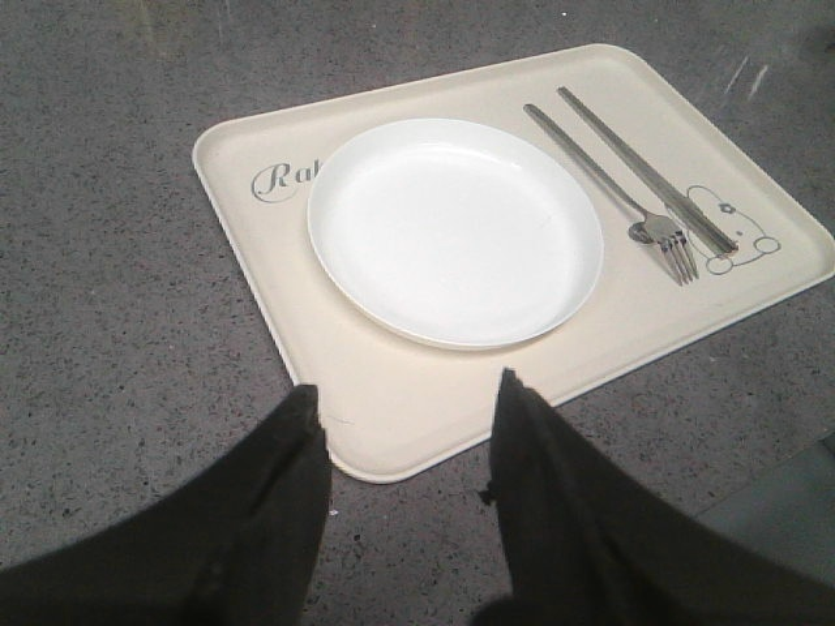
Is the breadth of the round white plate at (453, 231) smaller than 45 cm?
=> yes
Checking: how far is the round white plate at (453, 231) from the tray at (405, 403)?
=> Estimated: 12.3 cm.
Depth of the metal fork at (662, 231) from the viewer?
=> About 42.7 cm.
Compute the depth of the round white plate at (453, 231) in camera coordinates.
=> It's 40.5 cm away.
